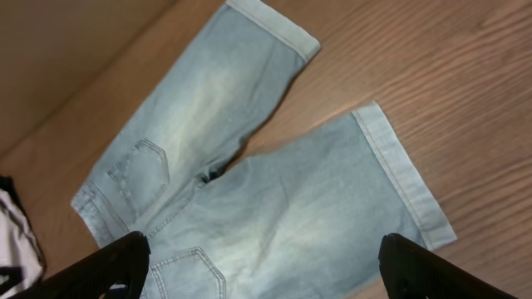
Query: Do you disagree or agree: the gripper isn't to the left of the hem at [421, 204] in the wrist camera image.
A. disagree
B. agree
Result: A.
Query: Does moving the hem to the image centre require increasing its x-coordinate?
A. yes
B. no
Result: B.
